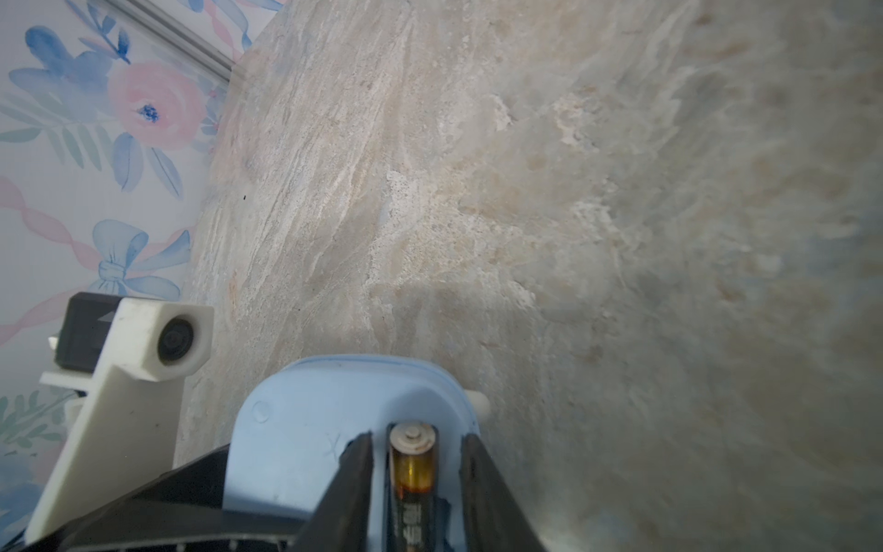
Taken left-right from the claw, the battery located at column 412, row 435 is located 0.3cm left.
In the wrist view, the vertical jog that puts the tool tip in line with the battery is 1.3cm up.
